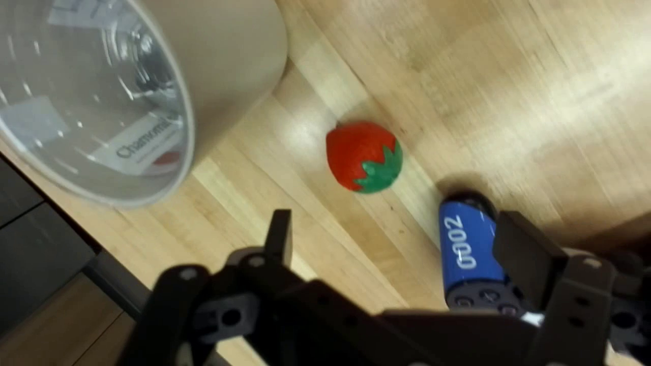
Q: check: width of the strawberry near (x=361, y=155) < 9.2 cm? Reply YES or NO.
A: YES
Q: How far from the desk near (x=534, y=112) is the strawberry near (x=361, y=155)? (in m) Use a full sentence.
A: The strawberry near (x=361, y=155) and the desk near (x=534, y=112) sit about 0.099 m from each other.
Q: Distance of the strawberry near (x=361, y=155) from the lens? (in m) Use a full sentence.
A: Measured from the camera, the strawberry near (x=361, y=155) is 0.210 m away.
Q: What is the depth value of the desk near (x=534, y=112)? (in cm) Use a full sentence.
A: In this image, the depth of the desk near (x=534, y=112) is roughly 20.8 cm.
